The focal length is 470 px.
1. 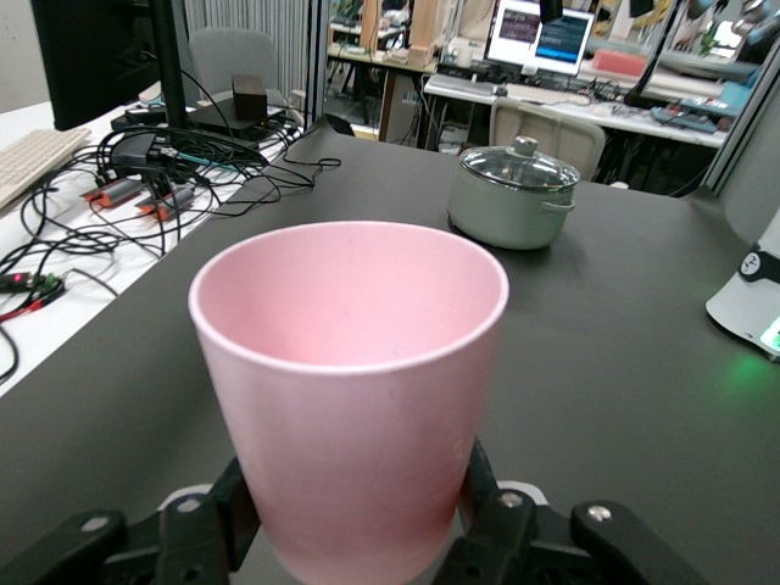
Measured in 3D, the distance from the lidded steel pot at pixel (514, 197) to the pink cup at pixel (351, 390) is 0.830 metres.
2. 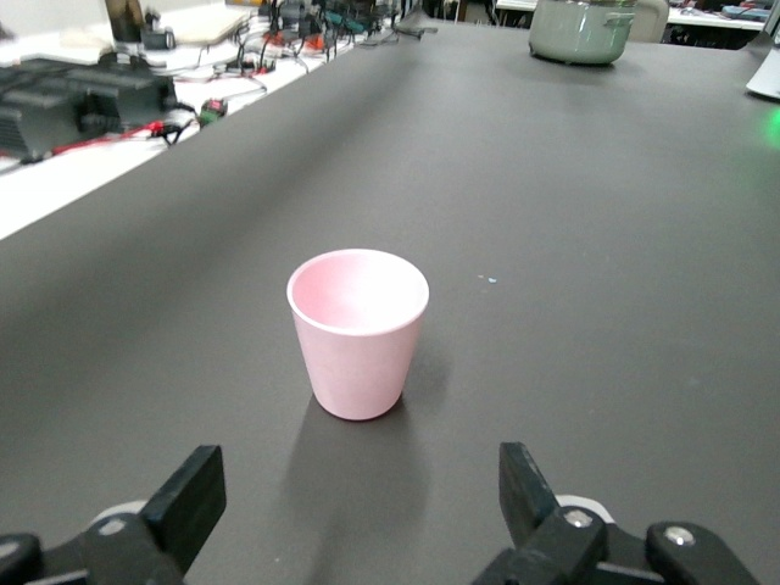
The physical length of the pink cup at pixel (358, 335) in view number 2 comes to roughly 0.100 metres.
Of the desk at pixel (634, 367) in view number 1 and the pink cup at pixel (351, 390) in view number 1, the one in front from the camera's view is the pink cup.
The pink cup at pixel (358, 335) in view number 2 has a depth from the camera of 0.230 metres.
